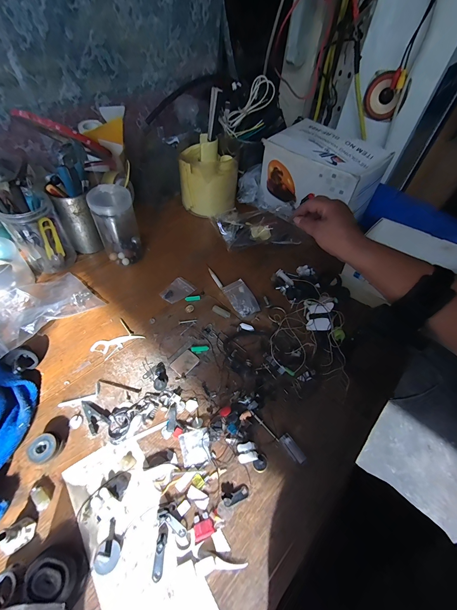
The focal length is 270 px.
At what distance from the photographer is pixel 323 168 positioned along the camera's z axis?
0.46 m

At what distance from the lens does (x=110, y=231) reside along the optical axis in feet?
1.44

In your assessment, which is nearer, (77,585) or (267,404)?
(77,585)

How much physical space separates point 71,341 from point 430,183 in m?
1.66

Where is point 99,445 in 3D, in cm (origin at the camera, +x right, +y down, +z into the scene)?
(-14.9, 16.2, 30.8)

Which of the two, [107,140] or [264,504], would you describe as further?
[107,140]

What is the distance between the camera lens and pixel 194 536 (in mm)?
260

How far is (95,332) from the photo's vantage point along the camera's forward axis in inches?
15.74

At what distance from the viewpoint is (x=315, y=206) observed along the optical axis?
1.244ft

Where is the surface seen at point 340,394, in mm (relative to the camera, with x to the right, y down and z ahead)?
(150, 119, 356)

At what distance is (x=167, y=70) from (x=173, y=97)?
47mm

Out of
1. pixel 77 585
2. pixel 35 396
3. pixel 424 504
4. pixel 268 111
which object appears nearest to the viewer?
pixel 77 585

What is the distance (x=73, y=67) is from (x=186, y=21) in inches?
10.77

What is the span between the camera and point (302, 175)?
49.7 cm

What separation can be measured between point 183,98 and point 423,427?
135.6cm

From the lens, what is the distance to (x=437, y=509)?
88.4 cm

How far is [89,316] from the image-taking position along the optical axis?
1.368 feet

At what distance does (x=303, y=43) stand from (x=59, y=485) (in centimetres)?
82.9

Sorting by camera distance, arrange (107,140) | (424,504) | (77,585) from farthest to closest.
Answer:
(424,504), (107,140), (77,585)

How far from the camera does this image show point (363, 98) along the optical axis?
1.761 feet

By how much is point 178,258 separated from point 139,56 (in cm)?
41.8

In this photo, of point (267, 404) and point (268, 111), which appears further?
point (268, 111)

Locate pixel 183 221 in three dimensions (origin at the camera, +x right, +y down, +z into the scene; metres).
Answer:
(-0.098, -0.180, 0.575)
